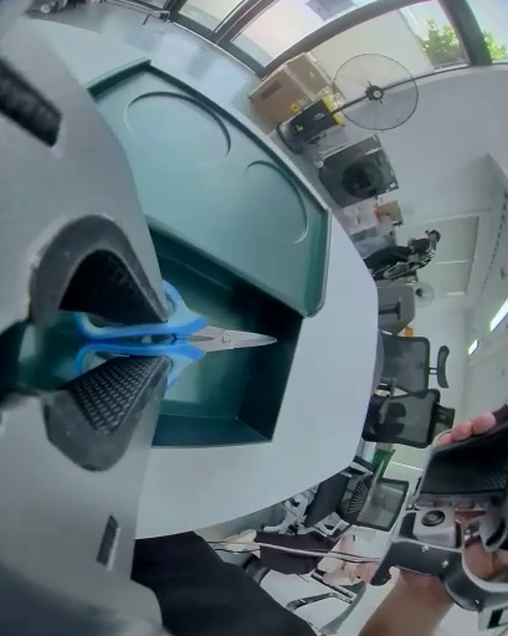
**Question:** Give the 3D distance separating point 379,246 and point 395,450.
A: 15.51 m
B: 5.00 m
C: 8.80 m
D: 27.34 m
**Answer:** B

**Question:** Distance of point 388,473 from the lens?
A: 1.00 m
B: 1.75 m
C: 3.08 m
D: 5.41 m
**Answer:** C

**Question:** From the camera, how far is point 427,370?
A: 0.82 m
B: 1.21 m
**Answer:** B

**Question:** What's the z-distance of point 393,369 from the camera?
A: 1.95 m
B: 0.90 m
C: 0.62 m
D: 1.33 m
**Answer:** D

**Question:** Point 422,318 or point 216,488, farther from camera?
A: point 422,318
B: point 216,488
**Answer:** A

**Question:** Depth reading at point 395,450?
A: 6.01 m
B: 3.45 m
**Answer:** B

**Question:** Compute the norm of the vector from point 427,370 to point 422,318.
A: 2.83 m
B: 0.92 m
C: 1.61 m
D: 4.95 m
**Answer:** D

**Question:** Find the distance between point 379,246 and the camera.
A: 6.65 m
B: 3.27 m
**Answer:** B

